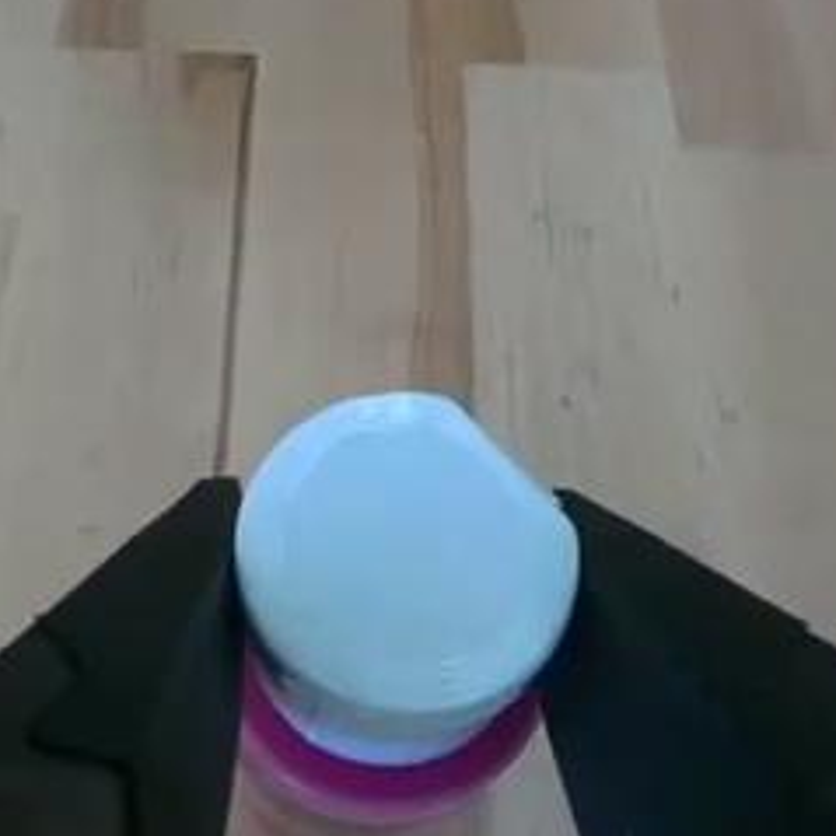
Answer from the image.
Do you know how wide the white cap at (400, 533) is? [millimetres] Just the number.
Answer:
26
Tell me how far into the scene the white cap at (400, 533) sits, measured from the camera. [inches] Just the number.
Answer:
3.4
